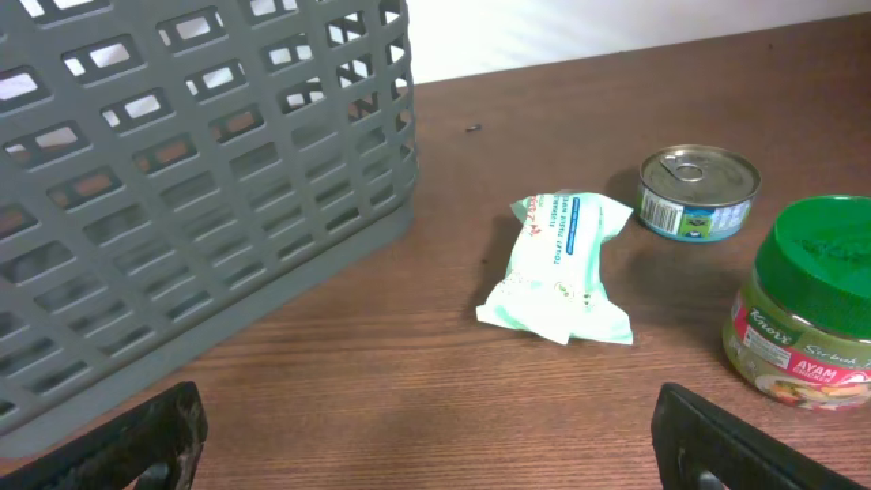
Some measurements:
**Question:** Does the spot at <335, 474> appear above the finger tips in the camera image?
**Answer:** No

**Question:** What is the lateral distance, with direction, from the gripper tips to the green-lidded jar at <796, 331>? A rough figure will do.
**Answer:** 6in to the right

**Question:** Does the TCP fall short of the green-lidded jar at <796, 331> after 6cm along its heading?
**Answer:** Yes

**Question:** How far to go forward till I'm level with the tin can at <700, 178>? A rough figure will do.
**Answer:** Approx. 9in

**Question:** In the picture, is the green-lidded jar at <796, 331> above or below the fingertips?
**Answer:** Above

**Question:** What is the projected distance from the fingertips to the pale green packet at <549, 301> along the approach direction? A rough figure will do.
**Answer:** Approx. 5in

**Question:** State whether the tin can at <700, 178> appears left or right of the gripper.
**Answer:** Right

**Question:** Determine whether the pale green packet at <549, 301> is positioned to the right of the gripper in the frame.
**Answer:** Yes

